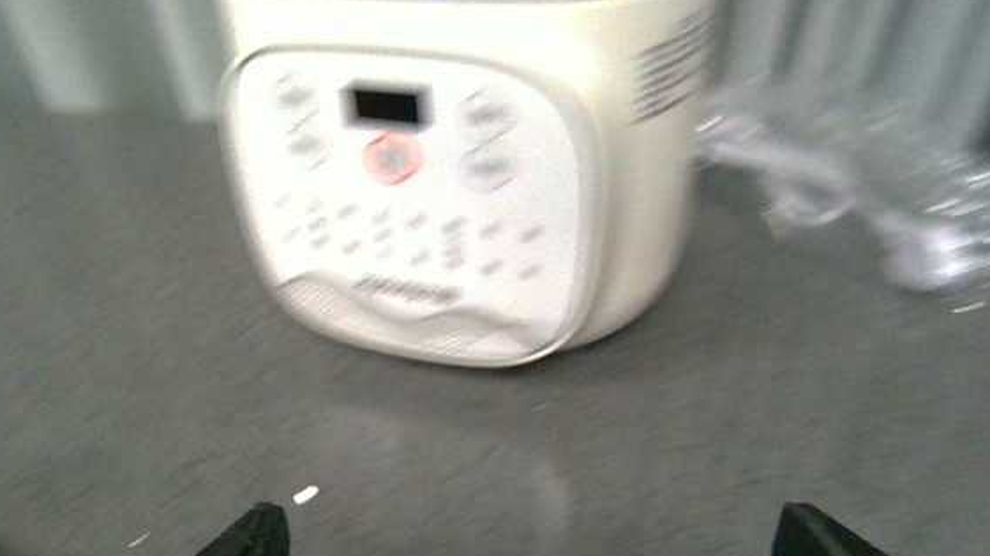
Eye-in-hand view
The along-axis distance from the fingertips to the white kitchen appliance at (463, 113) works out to 6.2 in.
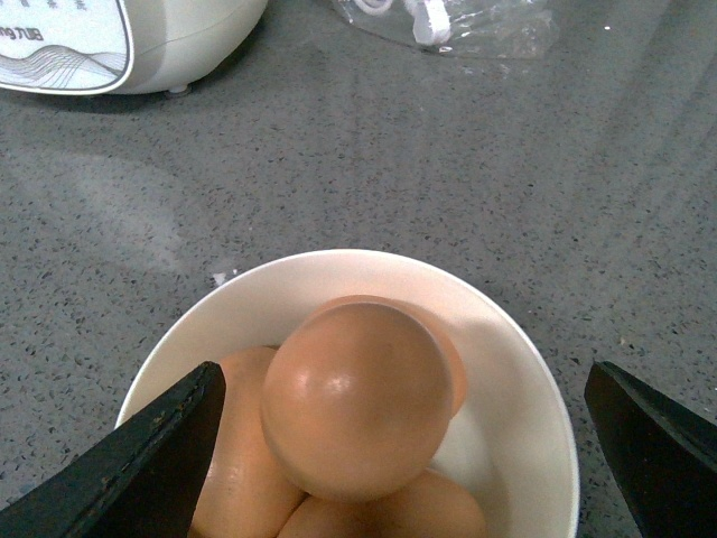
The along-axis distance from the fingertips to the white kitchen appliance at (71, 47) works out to 7.4 in.
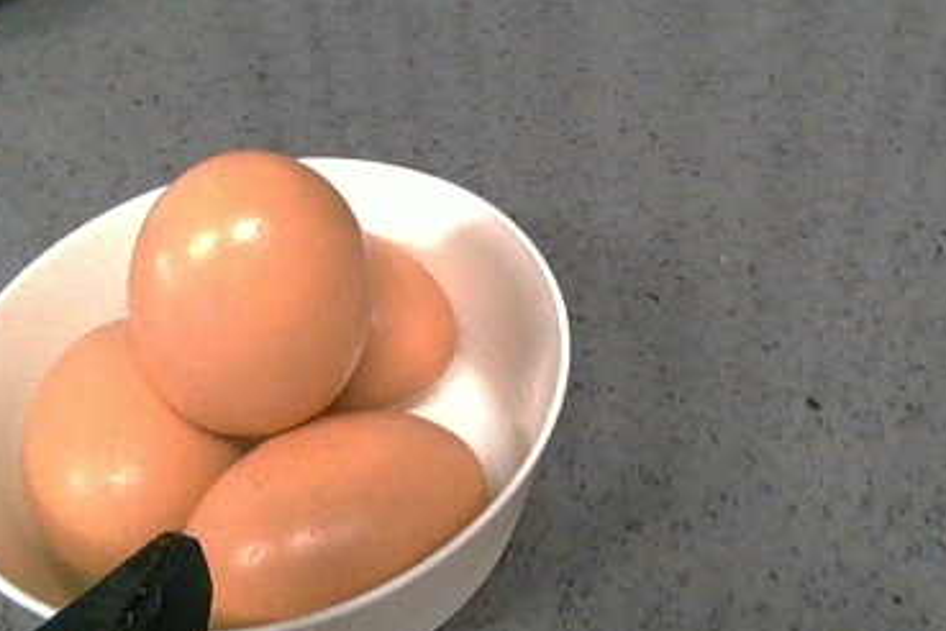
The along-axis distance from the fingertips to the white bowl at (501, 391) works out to 4.2 in.
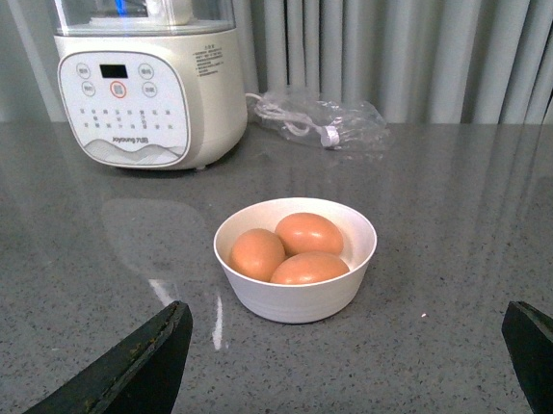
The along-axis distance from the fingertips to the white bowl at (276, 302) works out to 4.3 in.
